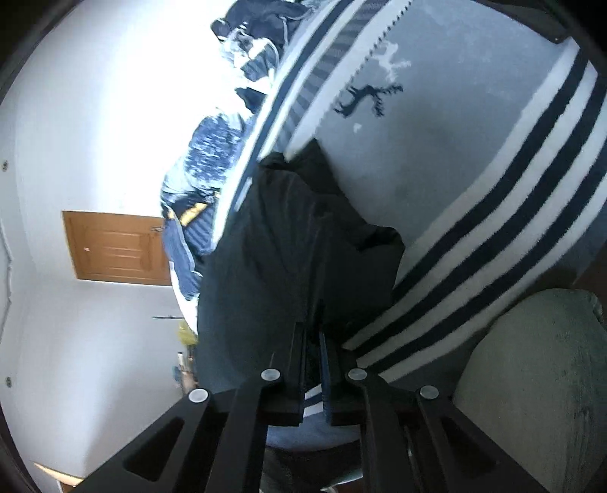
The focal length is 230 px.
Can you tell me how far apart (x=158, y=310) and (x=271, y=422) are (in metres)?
2.833

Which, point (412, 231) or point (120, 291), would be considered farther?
point (120, 291)

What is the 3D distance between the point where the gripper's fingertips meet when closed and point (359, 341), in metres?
0.084

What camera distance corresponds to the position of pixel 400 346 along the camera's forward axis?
0.163m

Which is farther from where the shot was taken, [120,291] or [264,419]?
[120,291]

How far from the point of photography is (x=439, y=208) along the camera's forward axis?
0.151 meters

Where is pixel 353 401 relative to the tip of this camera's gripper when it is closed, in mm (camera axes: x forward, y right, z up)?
(-62, 14, -8)

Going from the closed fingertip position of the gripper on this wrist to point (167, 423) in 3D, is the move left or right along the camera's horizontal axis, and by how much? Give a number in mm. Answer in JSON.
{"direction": "left", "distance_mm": 42}

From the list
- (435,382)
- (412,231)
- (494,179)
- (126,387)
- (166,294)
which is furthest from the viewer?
(166,294)

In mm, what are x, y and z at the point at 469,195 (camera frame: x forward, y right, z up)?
(130, 113, 51)

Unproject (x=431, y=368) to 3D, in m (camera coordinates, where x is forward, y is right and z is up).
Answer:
(0.140, 0.088, -0.071)

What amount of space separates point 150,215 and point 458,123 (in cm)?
242.6

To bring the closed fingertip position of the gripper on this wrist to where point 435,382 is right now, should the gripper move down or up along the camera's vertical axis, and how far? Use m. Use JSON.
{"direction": "down", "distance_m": 0.045}

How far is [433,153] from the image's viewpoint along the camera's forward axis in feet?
0.501

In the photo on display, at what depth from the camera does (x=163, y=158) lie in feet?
5.084

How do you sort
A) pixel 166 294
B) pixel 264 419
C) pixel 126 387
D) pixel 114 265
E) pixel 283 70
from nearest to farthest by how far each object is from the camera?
pixel 264 419 → pixel 283 70 → pixel 126 387 → pixel 114 265 → pixel 166 294

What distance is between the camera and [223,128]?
2.217 feet

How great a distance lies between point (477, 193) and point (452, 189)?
21 mm

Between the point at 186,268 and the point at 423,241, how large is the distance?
3.476 feet

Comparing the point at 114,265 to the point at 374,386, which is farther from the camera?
the point at 114,265

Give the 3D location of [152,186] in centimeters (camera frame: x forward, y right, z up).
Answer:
(167.6, -140.3, 73.9)

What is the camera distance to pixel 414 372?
0.150m

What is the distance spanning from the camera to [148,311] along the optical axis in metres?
2.203

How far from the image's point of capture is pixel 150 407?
150.1 centimetres

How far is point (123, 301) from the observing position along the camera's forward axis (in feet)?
6.863

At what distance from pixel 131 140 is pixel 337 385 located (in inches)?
86.51

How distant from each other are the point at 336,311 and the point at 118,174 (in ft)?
7.511
